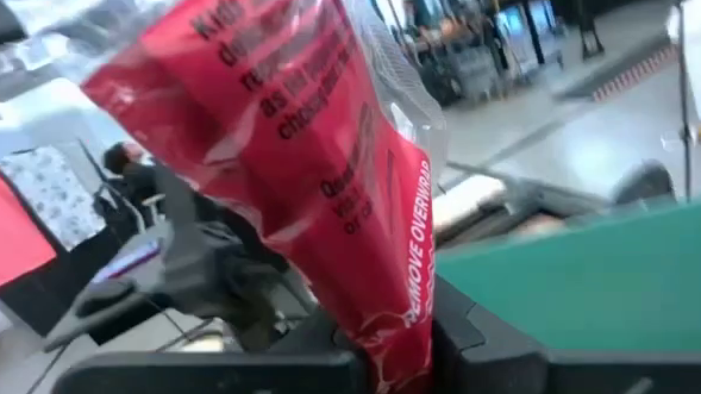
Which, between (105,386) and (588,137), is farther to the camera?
(588,137)

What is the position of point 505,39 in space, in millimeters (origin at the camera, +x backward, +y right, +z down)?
(-3997, 1611, -1634)

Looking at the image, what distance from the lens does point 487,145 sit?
299.0 cm

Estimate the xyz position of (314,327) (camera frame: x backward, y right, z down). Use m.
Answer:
(-0.064, -0.006, 0.022)

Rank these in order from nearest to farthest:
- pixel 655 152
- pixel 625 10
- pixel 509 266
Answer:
pixel 509 266, pixel 655 152, pixel 625 10

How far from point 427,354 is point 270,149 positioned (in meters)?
0.05

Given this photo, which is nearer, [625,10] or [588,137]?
[588,137]

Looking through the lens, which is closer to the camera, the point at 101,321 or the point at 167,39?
the point at 167,39

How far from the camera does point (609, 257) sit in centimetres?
24.1

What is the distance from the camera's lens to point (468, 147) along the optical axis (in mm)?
3146

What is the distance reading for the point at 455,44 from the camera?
163.12 inches

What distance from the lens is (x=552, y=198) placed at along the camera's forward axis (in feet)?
1.56

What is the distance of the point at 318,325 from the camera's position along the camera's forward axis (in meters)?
0.07

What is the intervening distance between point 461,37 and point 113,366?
4521mm

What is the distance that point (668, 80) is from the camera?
8.367 feet

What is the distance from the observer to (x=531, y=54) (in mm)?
4172

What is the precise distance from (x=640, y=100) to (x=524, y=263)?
2.93 metres

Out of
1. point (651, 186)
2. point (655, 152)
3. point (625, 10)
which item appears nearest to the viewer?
point (651, 186)

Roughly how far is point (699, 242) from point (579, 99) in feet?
10.78

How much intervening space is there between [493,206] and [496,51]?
402.4 centimetres

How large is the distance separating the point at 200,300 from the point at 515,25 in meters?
4.59

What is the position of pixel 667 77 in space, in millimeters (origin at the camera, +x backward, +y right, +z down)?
(-2596, 2165, -813)

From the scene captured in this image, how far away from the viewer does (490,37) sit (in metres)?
3.93
